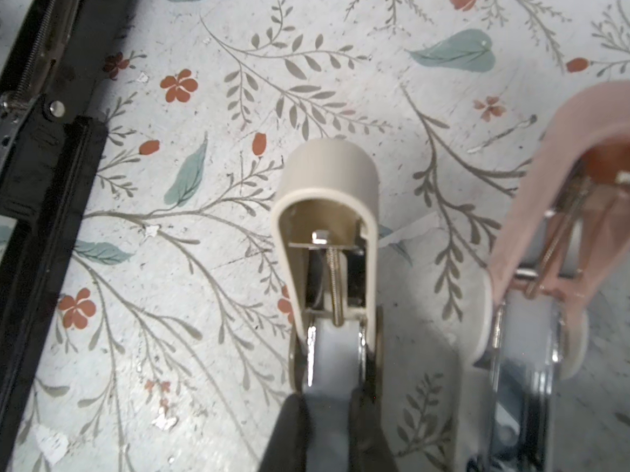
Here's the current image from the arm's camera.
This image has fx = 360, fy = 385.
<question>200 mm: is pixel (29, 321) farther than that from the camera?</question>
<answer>no</answer>
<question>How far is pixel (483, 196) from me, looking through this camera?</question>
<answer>I'd estimate 131 mm.</answer>
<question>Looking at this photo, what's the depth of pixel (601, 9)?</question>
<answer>Looks like 136 mm.</answer>
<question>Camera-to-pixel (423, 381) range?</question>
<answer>124 mm, roughly.</answer>
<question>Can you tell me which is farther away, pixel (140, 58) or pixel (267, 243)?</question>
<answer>It's pixel (140, 58).</answer>
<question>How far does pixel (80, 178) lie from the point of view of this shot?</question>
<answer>I'd estimate 154 mm.</answer>
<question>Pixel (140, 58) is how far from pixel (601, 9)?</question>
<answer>Best guess: 200 mm.</answer>
